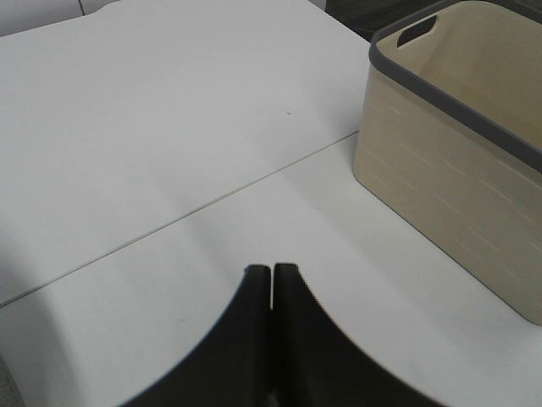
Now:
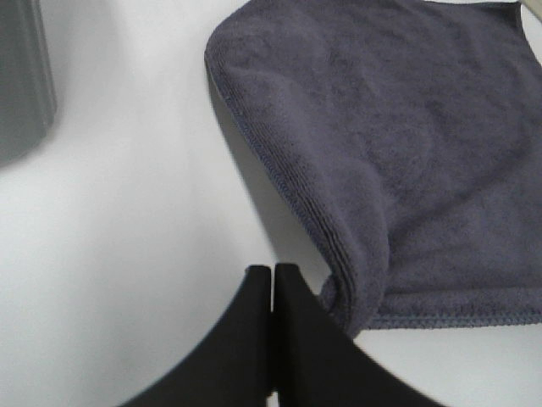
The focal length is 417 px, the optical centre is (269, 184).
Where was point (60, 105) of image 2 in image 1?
out of view
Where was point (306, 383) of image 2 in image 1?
on the gripper
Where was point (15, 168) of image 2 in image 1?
out of view
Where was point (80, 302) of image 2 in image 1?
out of view
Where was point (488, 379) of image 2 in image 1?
out of view
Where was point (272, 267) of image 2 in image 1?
on the gripper
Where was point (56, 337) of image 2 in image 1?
out of view
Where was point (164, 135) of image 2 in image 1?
out of view
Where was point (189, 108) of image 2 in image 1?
out of view
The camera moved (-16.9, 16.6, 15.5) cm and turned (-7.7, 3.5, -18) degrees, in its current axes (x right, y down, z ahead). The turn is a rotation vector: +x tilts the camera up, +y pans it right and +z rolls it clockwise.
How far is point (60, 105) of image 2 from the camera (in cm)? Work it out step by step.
Same point in image 1: out of view, so can't triangulate
Depth by eye ≈ 24.5 cm
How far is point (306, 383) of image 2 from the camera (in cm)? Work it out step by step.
Same point in image 1: it moves with the camera, so can't triangulate
Depth by eye ≈ 6.5 cm
